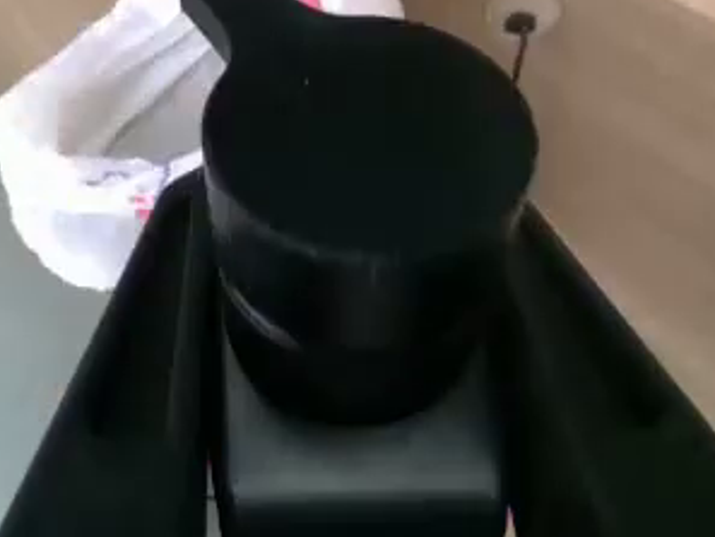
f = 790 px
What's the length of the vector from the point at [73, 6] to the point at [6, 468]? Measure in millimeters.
836 millimeters

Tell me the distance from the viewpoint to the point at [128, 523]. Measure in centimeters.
7.1 centimeters

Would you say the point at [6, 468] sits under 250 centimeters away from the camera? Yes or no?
Yes

